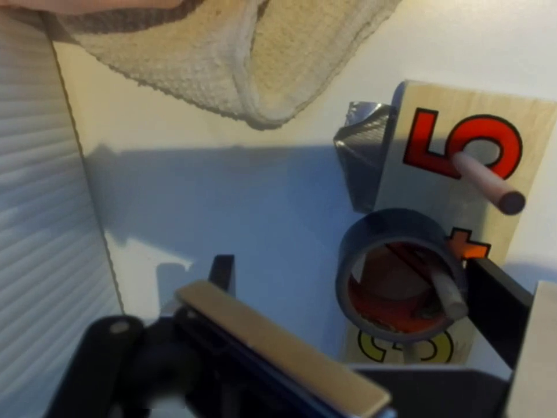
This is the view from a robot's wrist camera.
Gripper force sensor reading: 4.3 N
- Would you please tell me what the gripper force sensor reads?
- The gripper force sensor reads 4.3 N.
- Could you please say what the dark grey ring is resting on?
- The dark grey ring is on the wooden board with pegs, around one of the pegs.
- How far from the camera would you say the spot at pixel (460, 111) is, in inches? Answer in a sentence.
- The camera is separated from the spot at pixel (460, 111) by 6.2 inches.
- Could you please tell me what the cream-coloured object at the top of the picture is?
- A cloth or towel
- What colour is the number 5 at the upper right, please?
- Red with a black outline
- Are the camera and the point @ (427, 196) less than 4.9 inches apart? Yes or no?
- no
